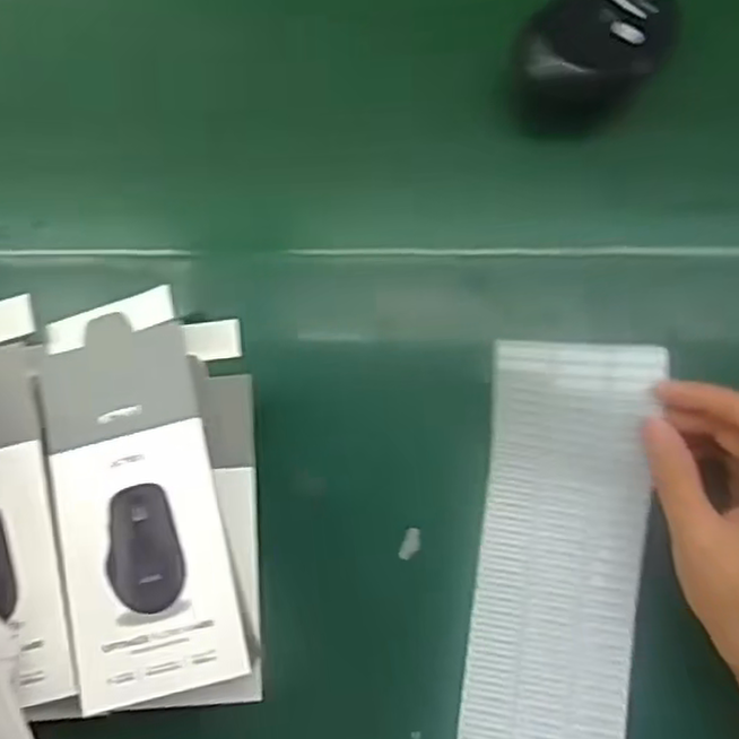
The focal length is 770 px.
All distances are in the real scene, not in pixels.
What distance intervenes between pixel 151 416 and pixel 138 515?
4.3cm

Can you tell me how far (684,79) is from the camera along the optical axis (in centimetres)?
68.9

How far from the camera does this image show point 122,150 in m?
0.866

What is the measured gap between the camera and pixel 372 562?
42.0 centimetres

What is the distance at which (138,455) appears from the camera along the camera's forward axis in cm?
33.4

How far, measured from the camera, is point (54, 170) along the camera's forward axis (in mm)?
843

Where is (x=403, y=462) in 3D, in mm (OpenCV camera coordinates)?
(19, 50, 416)

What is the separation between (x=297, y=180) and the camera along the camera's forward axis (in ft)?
2.977

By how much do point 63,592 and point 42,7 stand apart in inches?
27.01

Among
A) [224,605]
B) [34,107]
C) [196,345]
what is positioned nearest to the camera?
[224,605]

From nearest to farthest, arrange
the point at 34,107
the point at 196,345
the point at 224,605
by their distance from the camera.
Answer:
the point at 224,605
the point at 196,345
the point at 34,107

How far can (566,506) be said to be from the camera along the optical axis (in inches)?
15.73

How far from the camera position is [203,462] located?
13.11 inches

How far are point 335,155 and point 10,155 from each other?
0.352 meters

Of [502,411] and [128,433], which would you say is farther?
[502,411]

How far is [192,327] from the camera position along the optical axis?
420 mm

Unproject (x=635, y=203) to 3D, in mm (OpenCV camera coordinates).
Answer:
(258, -160, 747)

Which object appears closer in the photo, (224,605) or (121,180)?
(224,605)

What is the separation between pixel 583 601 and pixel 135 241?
690 mm

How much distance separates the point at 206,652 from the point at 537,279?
24.9 cm

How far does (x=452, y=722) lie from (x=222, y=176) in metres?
0.686

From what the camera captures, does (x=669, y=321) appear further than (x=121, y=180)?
No

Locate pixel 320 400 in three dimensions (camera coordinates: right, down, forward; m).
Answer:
(-0.027, 0.017, 0.427)
